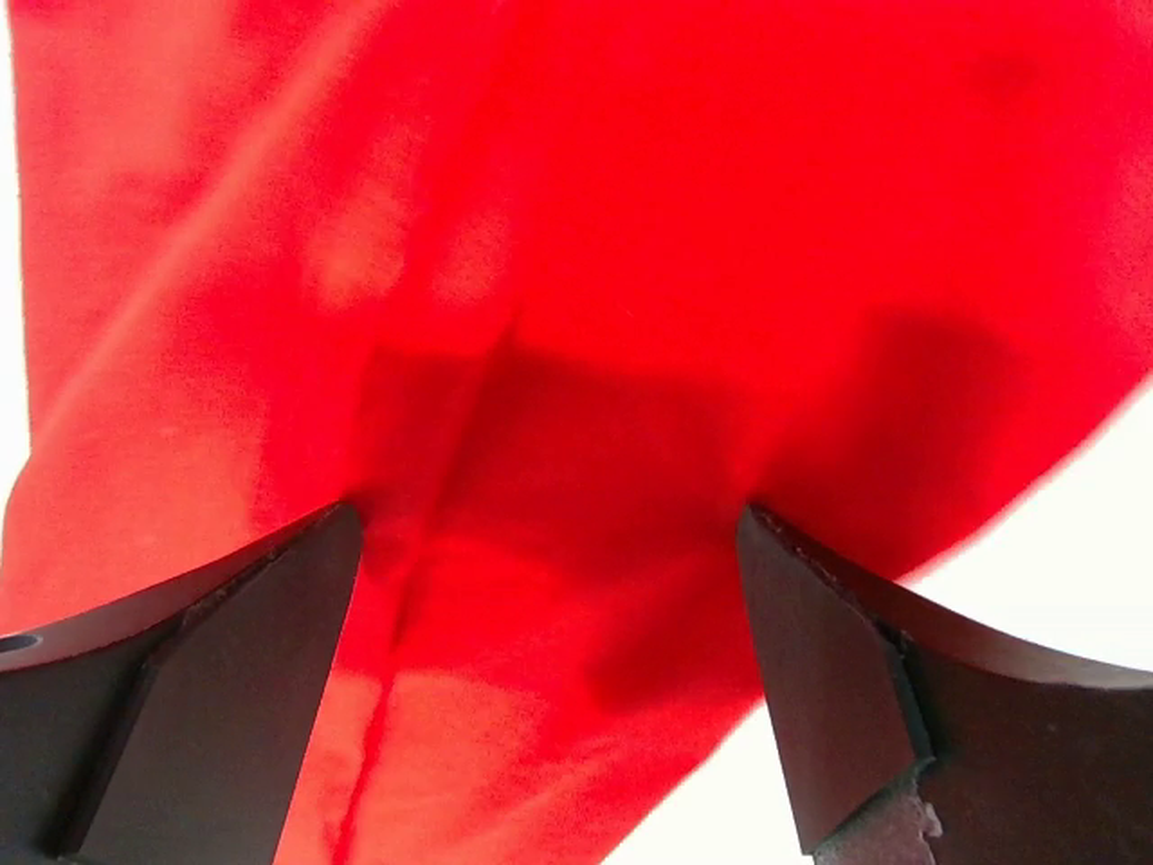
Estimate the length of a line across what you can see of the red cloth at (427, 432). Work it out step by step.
True size ≈ 21.8 cm
Edge pixels: (33, 432), (1087, 432)
Size in pixels = 1087 − 33 = 1054 px
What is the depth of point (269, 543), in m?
0.116
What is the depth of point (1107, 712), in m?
0.048
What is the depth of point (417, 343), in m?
0.135
